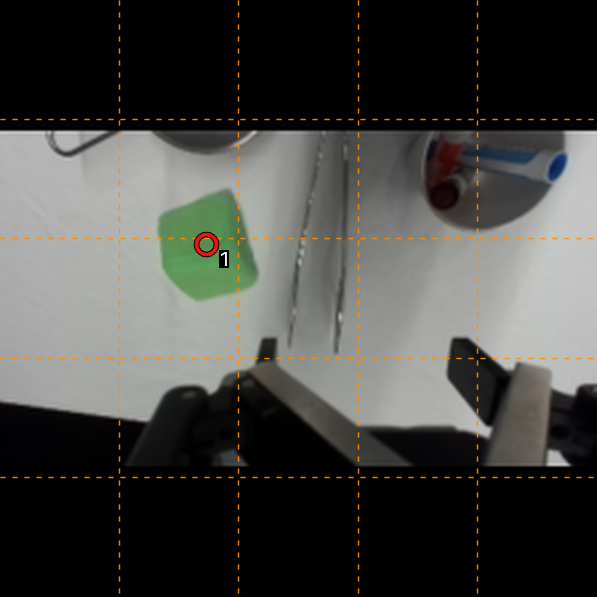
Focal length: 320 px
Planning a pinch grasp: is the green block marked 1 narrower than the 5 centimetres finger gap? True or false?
false
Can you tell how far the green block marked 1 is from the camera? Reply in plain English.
The camera's distance to the green block marked 1 comes out to 31.5 centimetres.
